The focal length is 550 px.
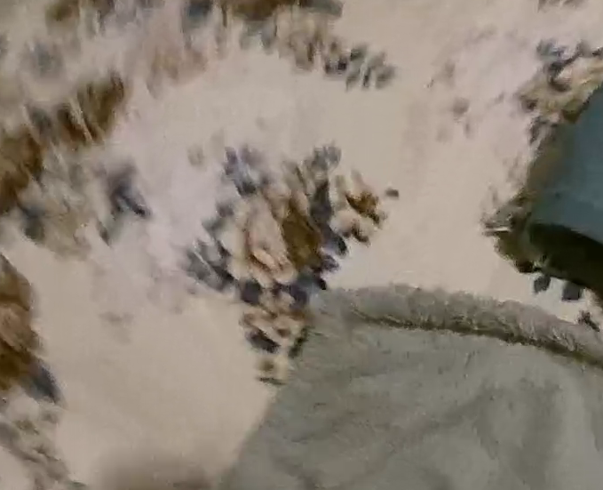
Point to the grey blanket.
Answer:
(502, 475)

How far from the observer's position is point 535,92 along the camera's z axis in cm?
64.3

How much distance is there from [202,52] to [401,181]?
40.0 cm

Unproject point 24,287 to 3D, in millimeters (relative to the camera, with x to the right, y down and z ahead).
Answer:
(-380, 37, 679)

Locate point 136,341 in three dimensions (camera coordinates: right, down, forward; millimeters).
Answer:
(-191, 101, 601)

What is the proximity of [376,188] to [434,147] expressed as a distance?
0.090m

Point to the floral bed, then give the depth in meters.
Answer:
(130, 262), 0.651 meters

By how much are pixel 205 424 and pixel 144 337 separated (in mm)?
130

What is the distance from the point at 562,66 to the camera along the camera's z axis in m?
0.658

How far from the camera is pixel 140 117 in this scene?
2.502ft

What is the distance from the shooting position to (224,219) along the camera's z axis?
64.5 cm

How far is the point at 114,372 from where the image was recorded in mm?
590

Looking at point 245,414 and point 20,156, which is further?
point 20,156

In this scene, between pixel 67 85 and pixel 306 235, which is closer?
pixel 306 235

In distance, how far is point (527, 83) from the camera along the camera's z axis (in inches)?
25.72

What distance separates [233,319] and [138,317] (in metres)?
0.121

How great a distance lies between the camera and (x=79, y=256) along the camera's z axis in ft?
2.218

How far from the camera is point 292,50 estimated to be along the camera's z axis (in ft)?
2.490
